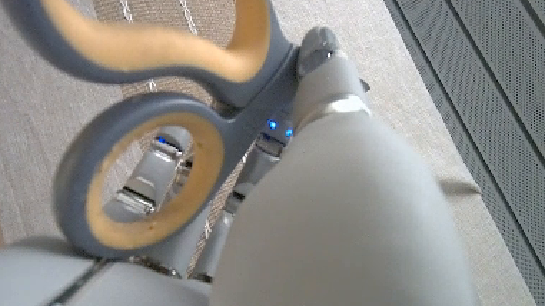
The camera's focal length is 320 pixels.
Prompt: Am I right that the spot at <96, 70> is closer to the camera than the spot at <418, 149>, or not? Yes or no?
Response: yes

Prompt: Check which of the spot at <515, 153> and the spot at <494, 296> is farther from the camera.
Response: spot at <515, 153>

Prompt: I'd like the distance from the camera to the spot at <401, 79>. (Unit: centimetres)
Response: 72.4

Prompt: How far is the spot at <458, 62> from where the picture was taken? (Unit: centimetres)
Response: 137.6

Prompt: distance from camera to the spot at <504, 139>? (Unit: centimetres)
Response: 128.3

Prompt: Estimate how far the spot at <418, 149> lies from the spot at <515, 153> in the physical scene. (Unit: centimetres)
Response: 85.9

